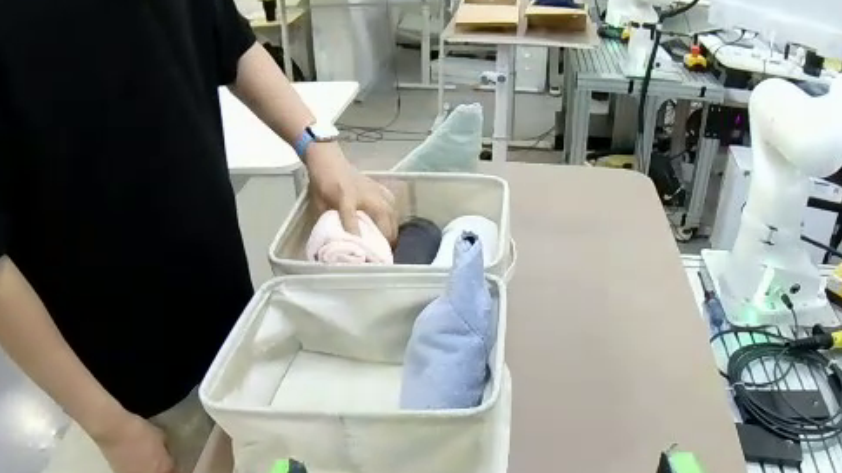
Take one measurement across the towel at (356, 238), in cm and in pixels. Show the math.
Physical span: about 9.3 cm
Opposite edges: (308, 238), (385, 238)
Span in the image = 385 - 308 = 77 px
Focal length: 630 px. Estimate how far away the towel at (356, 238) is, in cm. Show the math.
Depth = focal length * physical span / span in the image = 630 * 9.3 / 77 = 76.1 cm
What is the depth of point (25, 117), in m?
0.463
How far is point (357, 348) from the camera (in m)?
0.736
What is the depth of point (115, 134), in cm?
55.8
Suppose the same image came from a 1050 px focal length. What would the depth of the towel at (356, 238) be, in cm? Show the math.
Depth = focal length * physical span / span in the image = 1050 * 9.3 / 77 = 126.8 cm
